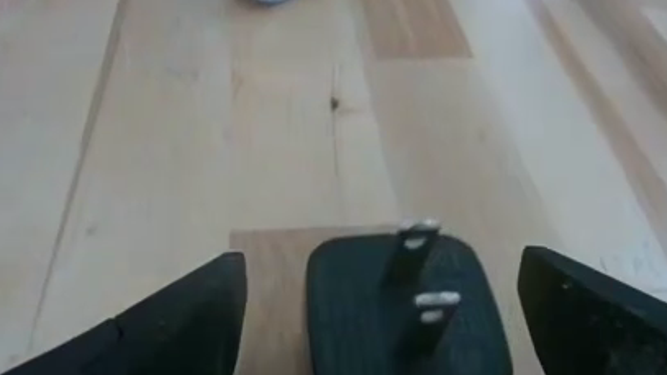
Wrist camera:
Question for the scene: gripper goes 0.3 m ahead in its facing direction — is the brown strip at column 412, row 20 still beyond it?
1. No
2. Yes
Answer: 1
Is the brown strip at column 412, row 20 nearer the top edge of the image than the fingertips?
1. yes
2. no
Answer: 1
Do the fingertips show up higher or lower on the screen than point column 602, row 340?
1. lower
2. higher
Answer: 2
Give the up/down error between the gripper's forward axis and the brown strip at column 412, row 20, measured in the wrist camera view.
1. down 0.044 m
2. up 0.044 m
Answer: 2
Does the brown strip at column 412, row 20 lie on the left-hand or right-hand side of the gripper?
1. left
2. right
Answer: 2
